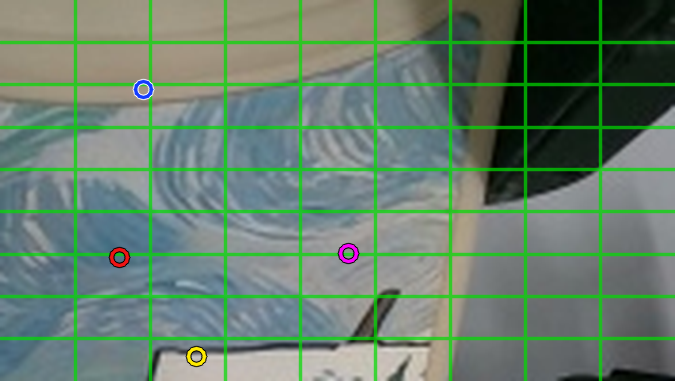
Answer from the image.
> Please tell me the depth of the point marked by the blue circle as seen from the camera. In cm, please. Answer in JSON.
{"estimate_cm": 7.2}
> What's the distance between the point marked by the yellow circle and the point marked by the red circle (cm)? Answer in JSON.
{"estimate_cm": 1.4}
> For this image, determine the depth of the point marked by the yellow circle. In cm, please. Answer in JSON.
{"estimate_cm": 8.3}
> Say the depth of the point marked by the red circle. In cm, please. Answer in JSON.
{"estimate_cm": 7.7}
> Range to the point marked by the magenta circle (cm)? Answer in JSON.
{"estimate_cm": 8.3}
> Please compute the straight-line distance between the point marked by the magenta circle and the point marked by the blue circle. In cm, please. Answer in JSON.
{"estimate_cm": 2.6}
